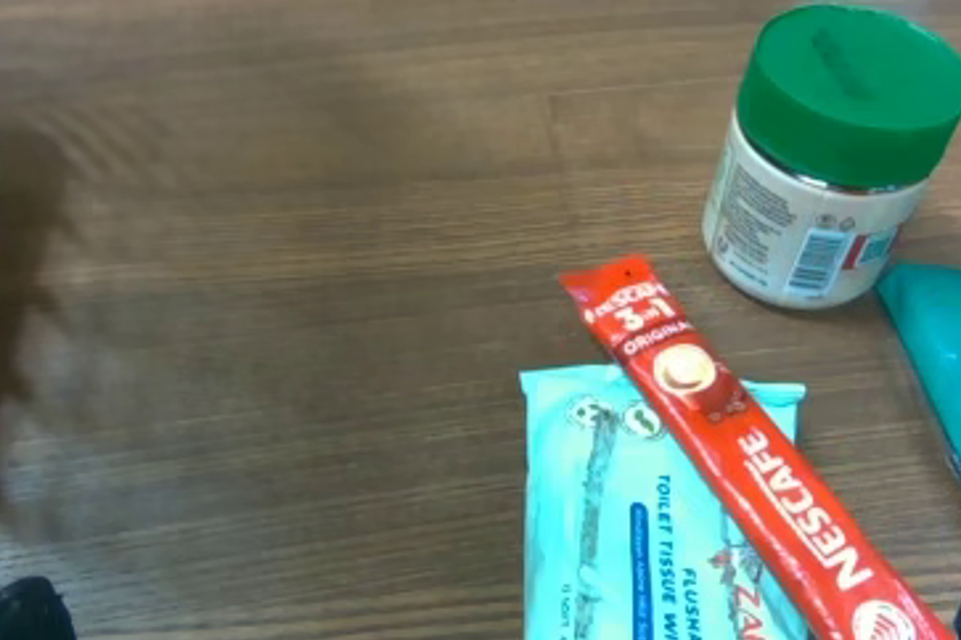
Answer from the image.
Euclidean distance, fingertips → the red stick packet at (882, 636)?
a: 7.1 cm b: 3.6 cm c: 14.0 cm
c
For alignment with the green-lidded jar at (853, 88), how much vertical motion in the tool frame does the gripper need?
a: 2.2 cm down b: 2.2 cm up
b
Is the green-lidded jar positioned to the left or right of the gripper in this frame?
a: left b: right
b
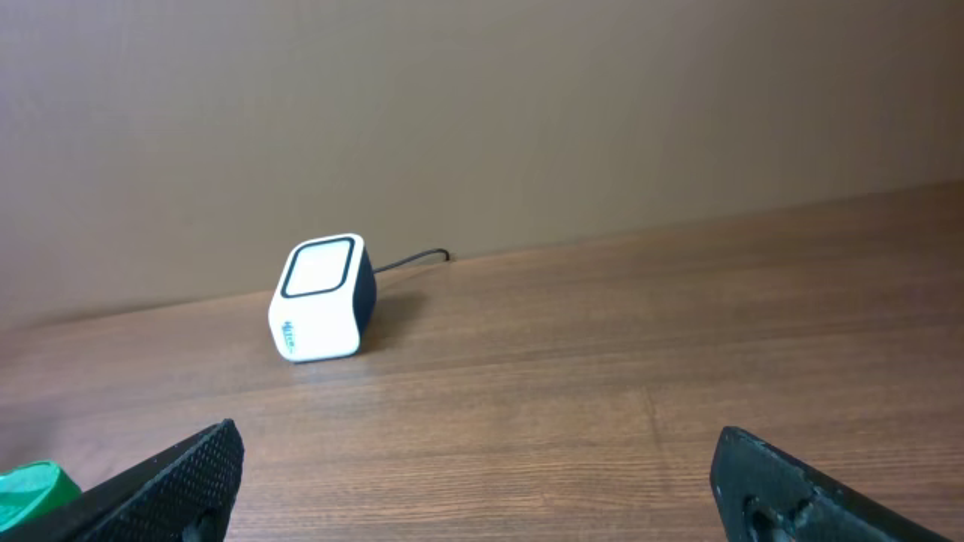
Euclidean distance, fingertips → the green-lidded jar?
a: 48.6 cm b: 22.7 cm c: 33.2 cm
c
